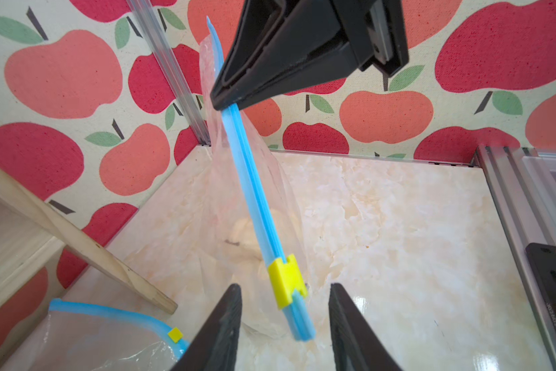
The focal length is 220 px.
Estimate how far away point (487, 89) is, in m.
0.398
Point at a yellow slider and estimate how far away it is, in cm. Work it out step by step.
Position in the image: (288, 285)
Endpoints: (272, 286), (301, 275)
Apparent size = √((301 - 272)² + (286 - 275)²) = 31 px
Real size ≈ 1.3 cm
Depth = focal length · real size / apparent size = 220 · 1.3 / 31 = 9.2 cm
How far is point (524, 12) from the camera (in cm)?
32.3
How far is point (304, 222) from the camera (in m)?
0.422
